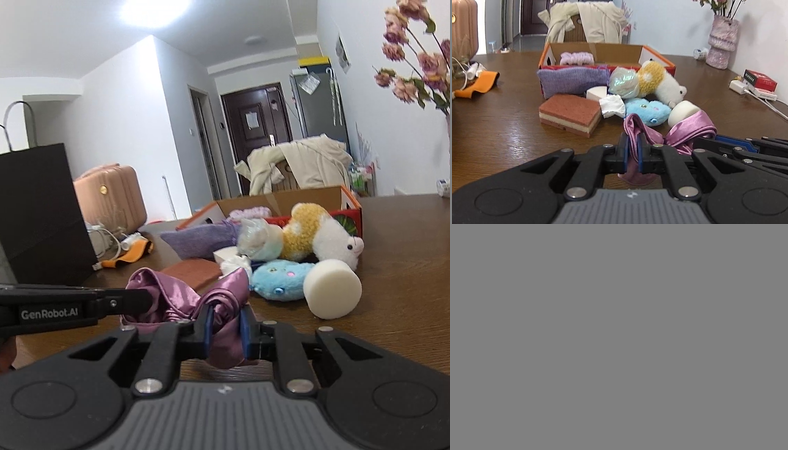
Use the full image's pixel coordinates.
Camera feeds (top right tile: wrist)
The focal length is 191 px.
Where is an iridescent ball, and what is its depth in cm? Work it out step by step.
Position in the image: (624, 81)
Edges: (609, 80), (639, 86)
Apparent size = √((639 - 609)² + (86 - 80)²) = 31 px
Real size ≈ 5.4 cm
Depth = focal length · real size / apparent size = 191 · 5.4 / 31 = 33.3 cm
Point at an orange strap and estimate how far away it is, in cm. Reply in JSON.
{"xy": [478, 85], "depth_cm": 35.4}
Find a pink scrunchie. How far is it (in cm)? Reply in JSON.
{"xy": [576, 58], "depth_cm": 52.3}
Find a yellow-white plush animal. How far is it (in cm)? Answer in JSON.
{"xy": [659, 82], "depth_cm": 38.3}
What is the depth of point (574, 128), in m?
0.287
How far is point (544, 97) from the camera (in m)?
0.366
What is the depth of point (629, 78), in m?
0.332
